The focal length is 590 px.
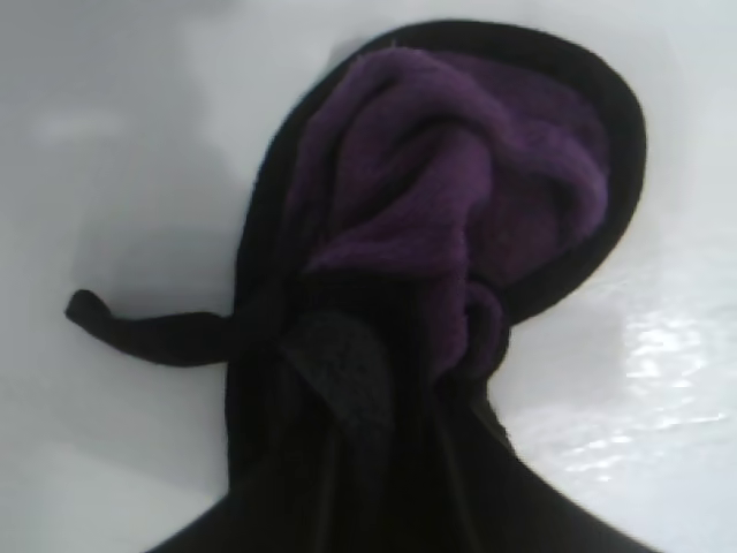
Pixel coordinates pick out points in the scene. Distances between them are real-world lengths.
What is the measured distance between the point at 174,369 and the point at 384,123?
2.88 inches

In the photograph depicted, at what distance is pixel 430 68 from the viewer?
122mm

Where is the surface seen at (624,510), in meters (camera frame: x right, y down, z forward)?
(0.058, 0.057, 0.138)

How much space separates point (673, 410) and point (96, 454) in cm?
13.4

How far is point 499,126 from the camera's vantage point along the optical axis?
0.123 m

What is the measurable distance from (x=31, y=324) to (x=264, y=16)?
8.7cm

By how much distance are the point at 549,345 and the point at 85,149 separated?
112 millimetres

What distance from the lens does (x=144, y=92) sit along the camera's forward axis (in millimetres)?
129

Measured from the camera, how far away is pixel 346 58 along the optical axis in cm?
12.7

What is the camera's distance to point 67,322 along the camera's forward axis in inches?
5.36

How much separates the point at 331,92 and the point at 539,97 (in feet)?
0.146

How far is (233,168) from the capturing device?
0.130m

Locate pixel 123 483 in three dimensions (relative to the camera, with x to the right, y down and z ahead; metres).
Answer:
(-0.059, 0.052, 0.141)

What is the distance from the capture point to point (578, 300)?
132 millimetres

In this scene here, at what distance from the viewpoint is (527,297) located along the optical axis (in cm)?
12.9

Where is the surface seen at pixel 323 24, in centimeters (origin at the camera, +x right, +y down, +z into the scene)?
(-1.0, -5.1, 12.6)

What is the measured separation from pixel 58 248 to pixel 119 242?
1.4 centimetres

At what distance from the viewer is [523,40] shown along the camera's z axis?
0.126m
